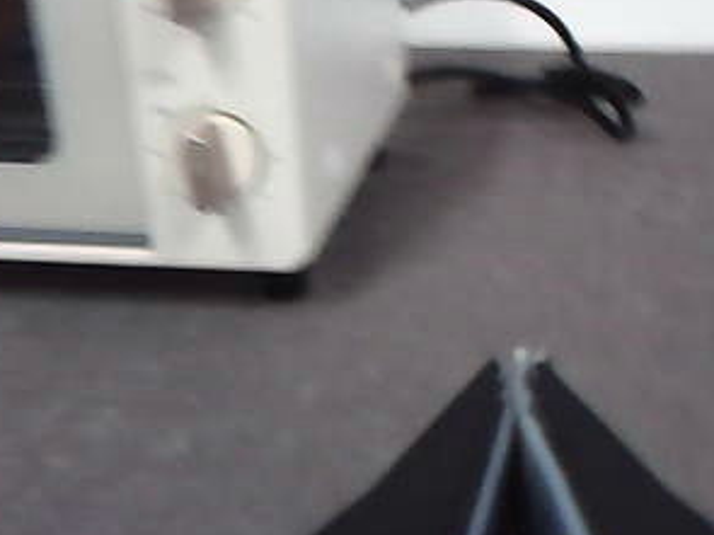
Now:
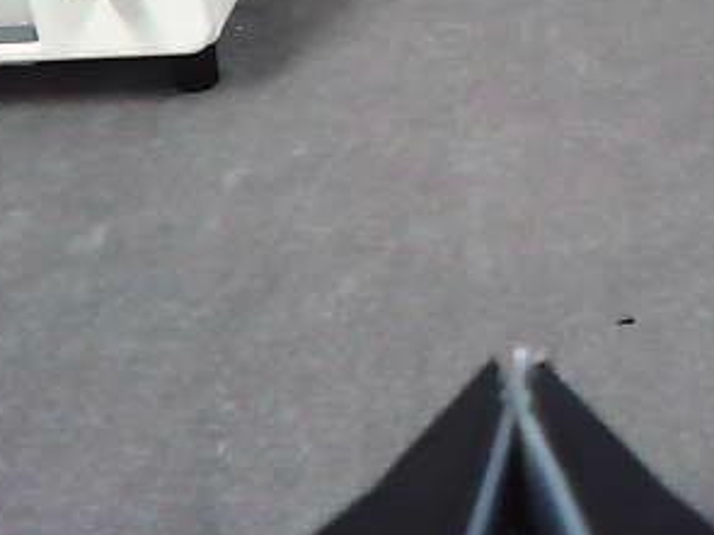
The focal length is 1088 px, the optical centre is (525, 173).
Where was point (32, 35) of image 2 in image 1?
[146, 243]
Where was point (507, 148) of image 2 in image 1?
hidden
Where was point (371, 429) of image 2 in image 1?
out of view
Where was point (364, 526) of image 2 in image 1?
on the gripper
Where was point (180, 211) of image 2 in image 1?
[258, 422]
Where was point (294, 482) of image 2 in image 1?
out of view
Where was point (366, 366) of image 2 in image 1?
out of view
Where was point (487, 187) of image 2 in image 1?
hidden
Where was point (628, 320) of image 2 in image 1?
out of view
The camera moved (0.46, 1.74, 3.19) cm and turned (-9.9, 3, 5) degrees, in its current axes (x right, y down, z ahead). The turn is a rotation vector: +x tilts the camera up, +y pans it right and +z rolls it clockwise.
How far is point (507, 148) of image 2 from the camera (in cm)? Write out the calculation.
In image 1: hidden, so can't triangulate
Estimated depth ≈ 39.5 cm
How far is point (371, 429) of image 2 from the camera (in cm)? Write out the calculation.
In image 1: out of view, so can't triangulate
Estimated depth ≈ 28.6 cm
